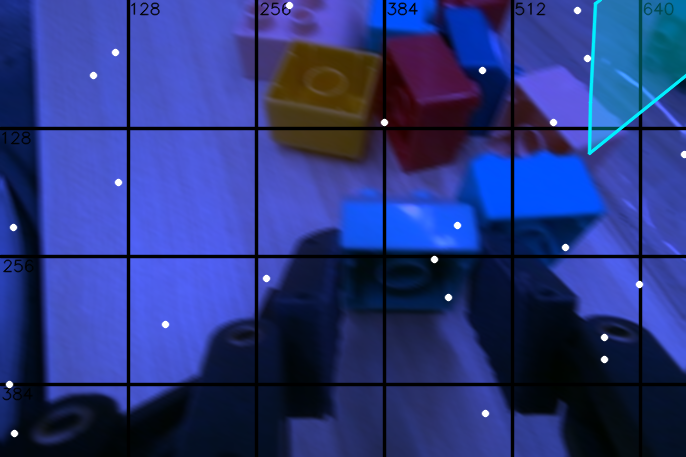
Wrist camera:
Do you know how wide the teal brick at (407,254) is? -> 27 millimeters.
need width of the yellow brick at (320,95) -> 33 millimeters.
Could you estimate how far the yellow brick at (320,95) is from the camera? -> 134 millimeters.
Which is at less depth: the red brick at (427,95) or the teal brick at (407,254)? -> The teal brick.
